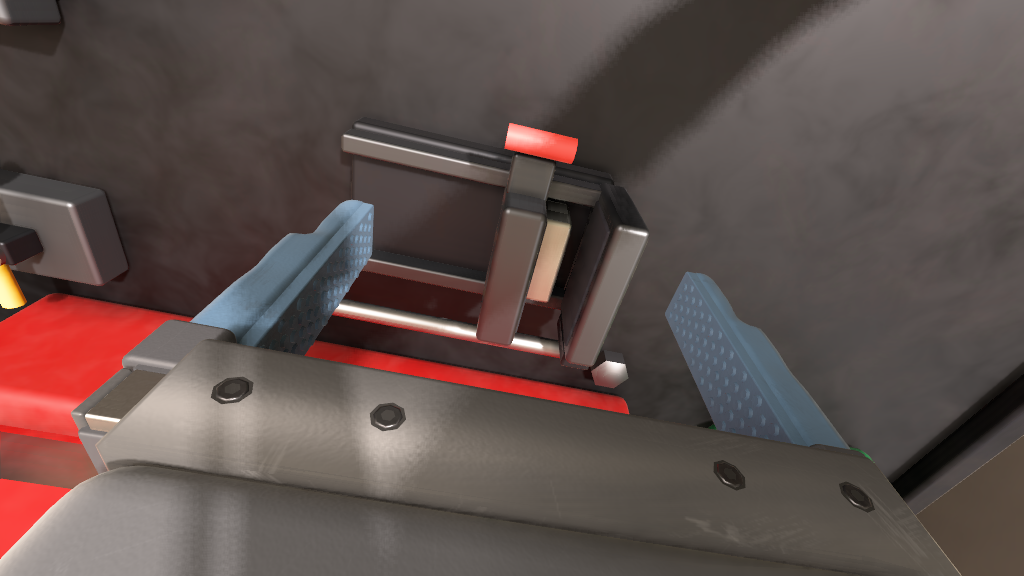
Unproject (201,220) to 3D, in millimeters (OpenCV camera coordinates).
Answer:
(-303, -66, 412)

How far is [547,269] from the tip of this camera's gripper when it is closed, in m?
0.194

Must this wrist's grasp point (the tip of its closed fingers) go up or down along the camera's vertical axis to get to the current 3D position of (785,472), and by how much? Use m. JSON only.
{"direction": "down", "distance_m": 0.038}

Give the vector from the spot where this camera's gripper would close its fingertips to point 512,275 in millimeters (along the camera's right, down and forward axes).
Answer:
(-6, 0, 146)

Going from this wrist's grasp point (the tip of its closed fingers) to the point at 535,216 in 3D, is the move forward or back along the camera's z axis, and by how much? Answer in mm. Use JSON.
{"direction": "forward", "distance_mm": 123}

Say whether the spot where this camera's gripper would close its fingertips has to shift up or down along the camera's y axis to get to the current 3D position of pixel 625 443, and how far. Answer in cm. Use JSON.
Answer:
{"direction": "down", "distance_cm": 3.3}

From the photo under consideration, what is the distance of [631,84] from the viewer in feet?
1.096

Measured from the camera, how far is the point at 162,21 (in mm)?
323

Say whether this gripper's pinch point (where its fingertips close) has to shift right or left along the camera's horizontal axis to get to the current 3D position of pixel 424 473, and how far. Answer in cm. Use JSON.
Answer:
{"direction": "left", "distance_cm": 1.7}

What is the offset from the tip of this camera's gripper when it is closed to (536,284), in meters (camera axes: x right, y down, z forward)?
(0.014, 0.006, 0.200)

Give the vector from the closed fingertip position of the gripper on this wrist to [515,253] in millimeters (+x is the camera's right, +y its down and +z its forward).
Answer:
(-4, -14, 137)

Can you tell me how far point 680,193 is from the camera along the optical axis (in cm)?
38.0

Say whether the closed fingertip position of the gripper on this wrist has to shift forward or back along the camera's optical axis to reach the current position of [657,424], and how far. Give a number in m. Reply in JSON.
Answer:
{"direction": "back", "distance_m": 0.084}

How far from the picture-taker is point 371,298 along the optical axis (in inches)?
17.91

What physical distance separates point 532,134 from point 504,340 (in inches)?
6.06

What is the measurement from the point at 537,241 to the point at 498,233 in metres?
0.027

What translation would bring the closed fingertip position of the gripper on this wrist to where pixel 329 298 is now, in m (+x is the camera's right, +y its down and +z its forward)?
(-0.056, 0.012, -0.037)

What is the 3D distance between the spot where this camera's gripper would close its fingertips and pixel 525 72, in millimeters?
241

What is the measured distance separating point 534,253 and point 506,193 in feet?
0.159

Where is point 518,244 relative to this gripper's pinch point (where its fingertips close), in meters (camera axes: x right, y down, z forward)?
(-0.002, -0.020, 0.133)
